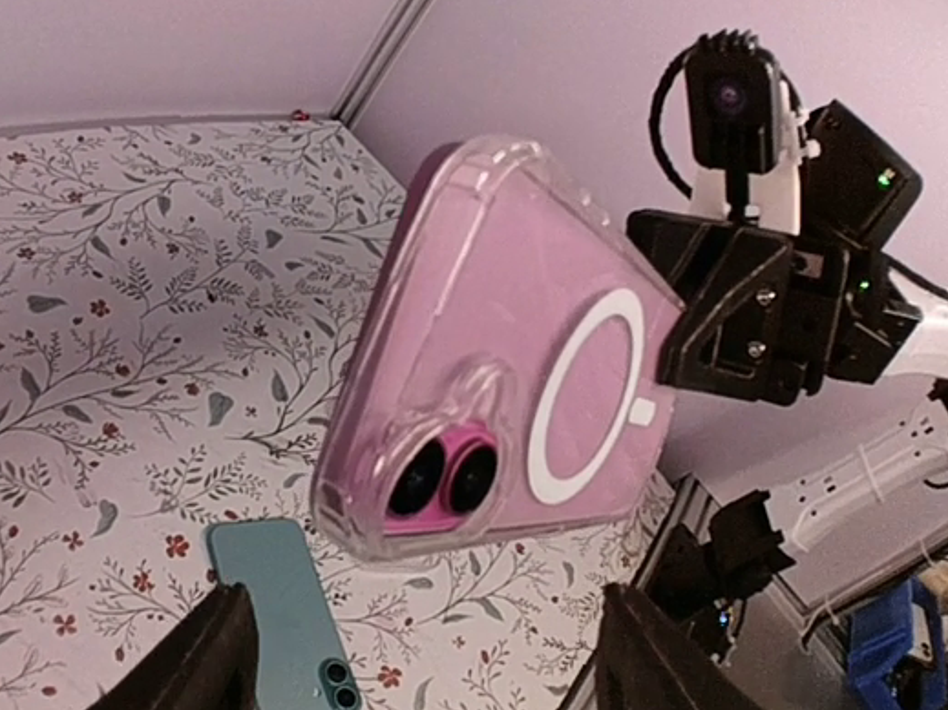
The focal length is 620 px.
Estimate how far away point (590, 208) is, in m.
0.121
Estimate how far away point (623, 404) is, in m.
0.164
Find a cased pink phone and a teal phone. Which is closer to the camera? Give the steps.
Cased pink phone: pixel (505, 411), depth ≈ 11.8 cm
Teal phone: pixel (305, 690), depth ≈ 33.4 cm
Depths: 11.8 < 33.4
Closer to the camera: cased pink phone
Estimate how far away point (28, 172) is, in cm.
48.9
